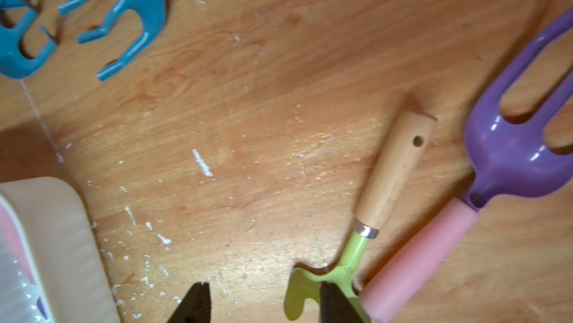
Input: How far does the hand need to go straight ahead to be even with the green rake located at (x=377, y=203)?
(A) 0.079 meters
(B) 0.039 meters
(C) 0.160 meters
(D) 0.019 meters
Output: A
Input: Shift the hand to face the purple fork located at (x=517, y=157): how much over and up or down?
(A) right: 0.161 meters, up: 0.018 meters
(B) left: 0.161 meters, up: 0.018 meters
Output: A
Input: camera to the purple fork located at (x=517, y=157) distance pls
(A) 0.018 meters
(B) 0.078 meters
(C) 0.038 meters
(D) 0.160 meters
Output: D
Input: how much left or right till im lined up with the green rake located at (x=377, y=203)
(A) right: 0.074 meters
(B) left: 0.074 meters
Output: A
